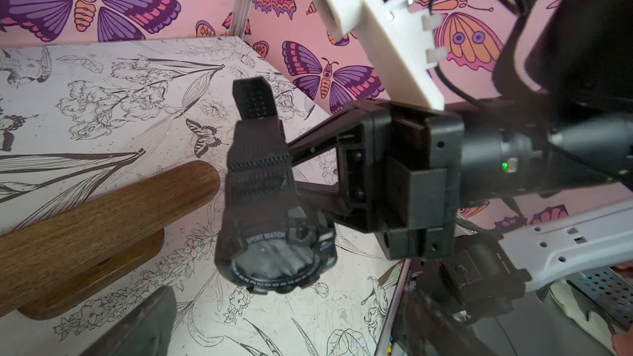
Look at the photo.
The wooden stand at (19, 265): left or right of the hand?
That's left.

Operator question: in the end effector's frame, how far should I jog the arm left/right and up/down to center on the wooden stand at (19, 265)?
Go 0.197 metres to the left and 0.048 metres down.

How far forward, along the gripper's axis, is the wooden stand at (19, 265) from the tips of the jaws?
Roughly 0.060 metres ahead of the tips.

